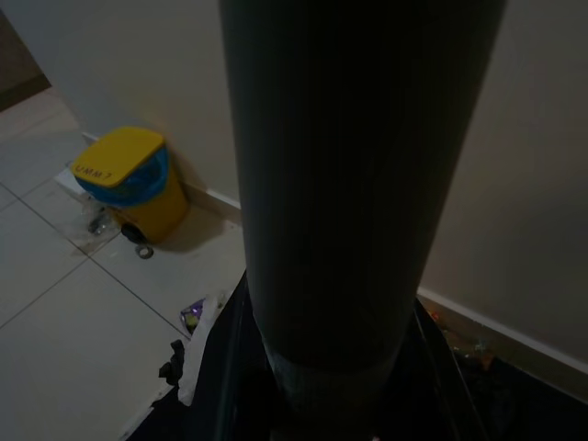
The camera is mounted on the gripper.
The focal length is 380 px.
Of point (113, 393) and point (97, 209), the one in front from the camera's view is point (113, 393).
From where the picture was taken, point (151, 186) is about 0.969 metres away.
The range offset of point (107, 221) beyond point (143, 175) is 0.198 metres.
